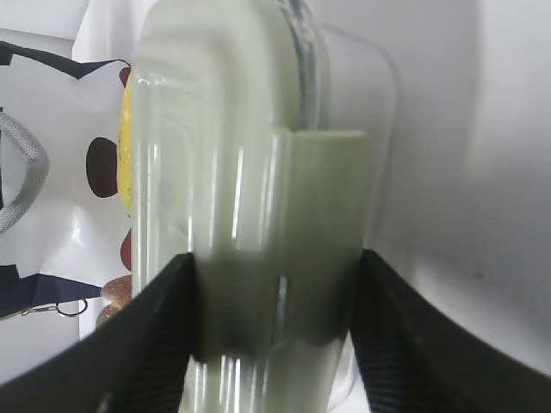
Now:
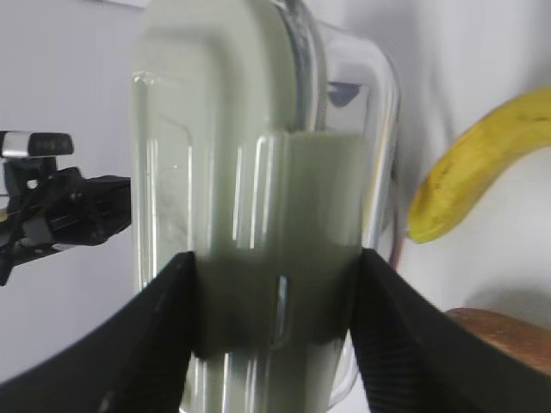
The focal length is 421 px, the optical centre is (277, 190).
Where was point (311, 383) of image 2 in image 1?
moved
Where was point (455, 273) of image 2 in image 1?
hidden
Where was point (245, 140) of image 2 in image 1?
moved
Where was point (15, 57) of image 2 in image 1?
out of view
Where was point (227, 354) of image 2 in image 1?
moved
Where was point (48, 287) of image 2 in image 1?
out of view
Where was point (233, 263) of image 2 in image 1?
moved
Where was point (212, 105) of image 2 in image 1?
moved
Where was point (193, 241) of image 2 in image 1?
moved
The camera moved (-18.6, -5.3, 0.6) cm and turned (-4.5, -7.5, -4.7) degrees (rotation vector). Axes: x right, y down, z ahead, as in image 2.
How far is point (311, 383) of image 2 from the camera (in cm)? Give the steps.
Same point in image 1: it moved, so can't triangulate
Estimated depth: about 10.7 cm
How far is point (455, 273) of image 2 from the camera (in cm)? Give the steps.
Same point in image 1: hidden, so can't triangulate
Estimated depth: about 35.0 cm
